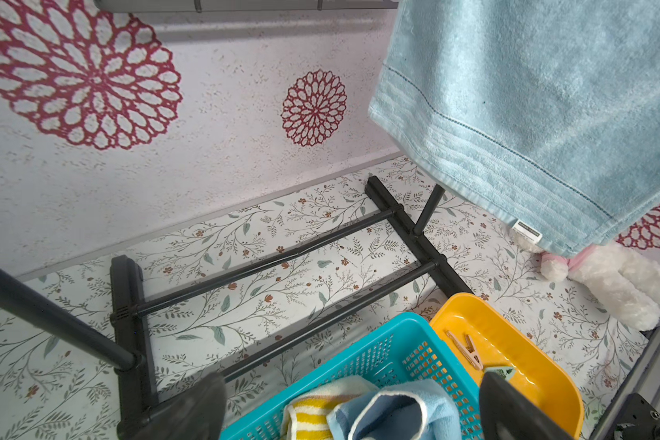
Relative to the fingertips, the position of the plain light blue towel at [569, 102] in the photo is higher.
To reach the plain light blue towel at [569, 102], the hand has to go right.
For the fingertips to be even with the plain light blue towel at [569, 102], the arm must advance 8.9in.
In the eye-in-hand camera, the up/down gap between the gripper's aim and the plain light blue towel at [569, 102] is 3.1in up.
